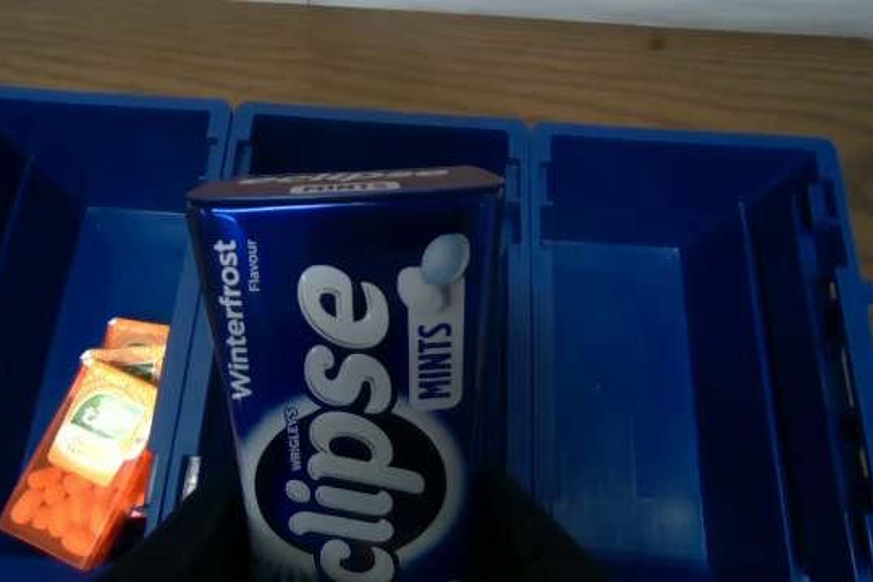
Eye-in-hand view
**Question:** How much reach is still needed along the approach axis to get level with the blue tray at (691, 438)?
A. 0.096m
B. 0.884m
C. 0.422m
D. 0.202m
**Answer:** A

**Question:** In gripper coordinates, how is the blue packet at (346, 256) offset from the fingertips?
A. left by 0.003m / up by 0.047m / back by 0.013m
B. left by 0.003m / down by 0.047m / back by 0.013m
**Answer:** A

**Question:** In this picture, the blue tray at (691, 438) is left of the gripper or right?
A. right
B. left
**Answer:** A

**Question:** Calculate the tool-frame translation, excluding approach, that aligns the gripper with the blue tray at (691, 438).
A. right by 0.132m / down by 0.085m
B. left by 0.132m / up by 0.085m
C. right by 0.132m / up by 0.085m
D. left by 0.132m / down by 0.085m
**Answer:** A

